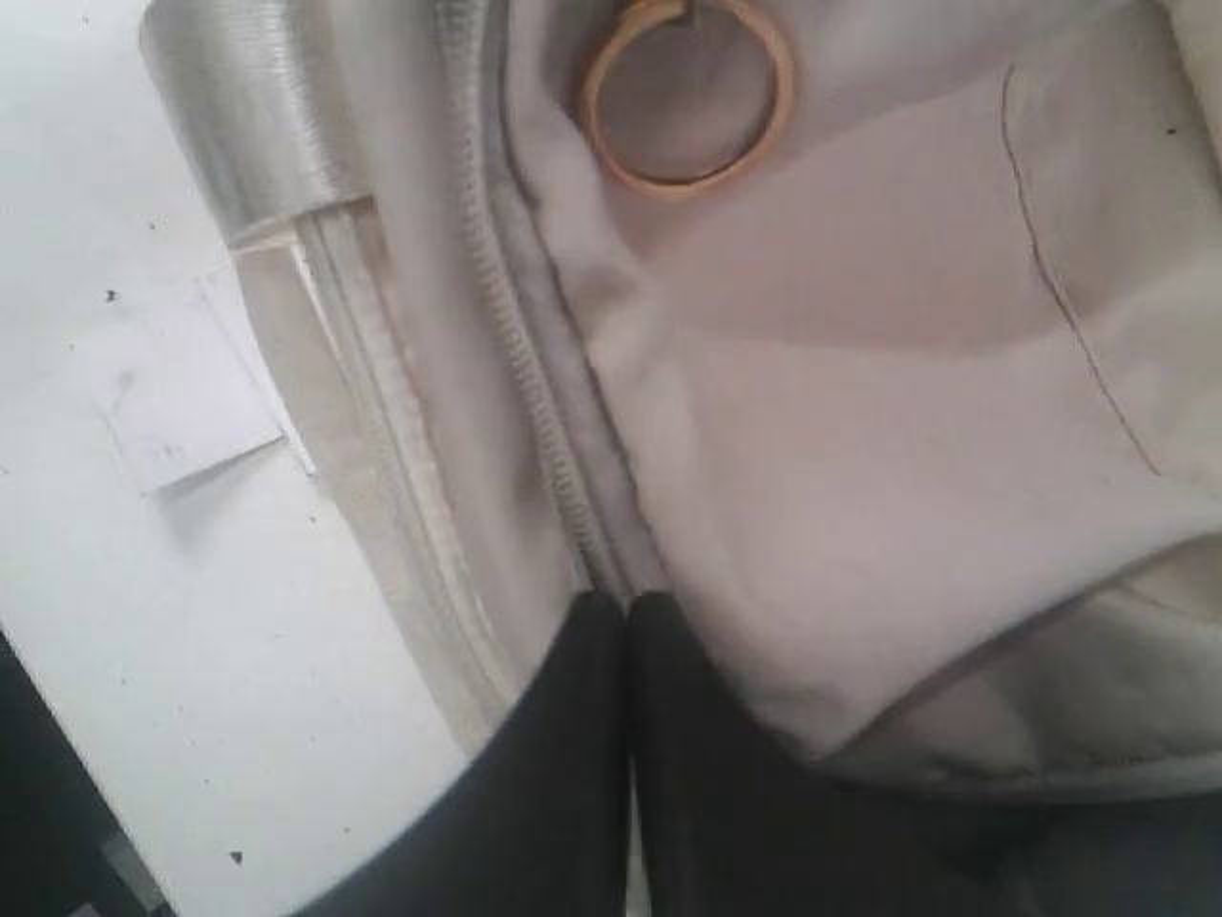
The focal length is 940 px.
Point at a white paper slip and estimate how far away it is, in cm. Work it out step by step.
Pixel: (176, 396)
Opposite edges: (139, 321), (213, 468)
Size in the image = sqrt((213 - 139)**2 + (468 - 321)**2) = 165 px
Physical size ~ 4.9 cm
Depth = focal length * physical size / size in the image = 940 * 4.9 / 165 = 27.9 cm
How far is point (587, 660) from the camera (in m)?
0.102
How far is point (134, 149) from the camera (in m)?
0.280
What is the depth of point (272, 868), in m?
0.295
